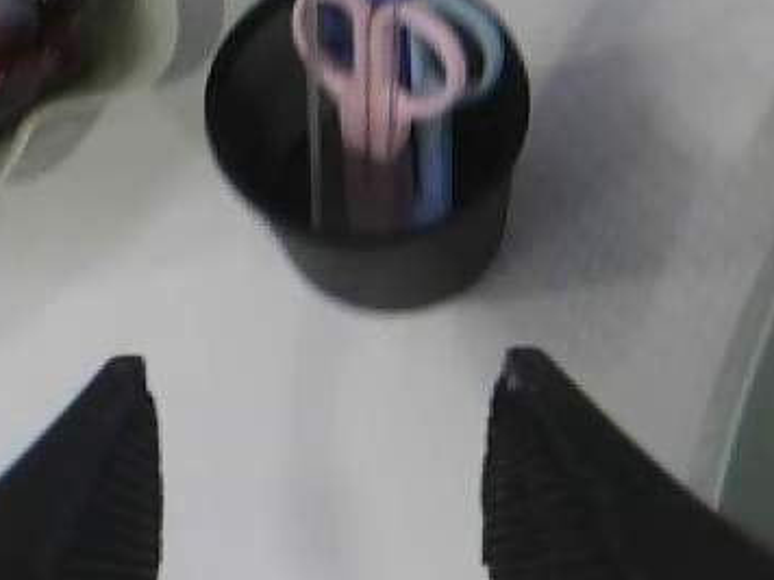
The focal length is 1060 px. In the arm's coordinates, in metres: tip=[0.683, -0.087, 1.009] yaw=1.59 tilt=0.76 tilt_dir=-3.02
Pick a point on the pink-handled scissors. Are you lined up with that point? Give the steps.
Pink-handled scissors: at (379, 72)
Going straight down, the gripper lands at: (378, 475)
Gap right in the image ≈ 0.006 m
Gap up in the image ≈ 0.100 m
Image right, in the arm's axes = (cos(yaw), sin(yaw)) = (cos(1.59), sin(1.59)) = (-0.019, 1.000)
Image up, in the arm's axes = (-sin(yaw), cos(yaw)) = (-1.000, -0.019)
Move = gap right × image right + gap up × image up = 0.006 × (-0.019, 1.000) + 0.100 × (-1.000, -0.019) = (-0.100, 0.004) m
New position = tip + move = (0.683, -0.087) + (-0.100, 0.004) = (0.583, -0.083) m
Distance to move = √((-0.100)² + 0.004²) = 0.100 m
Lined up (within 0.02 m)? 0.100 ≥ 0.02, so no
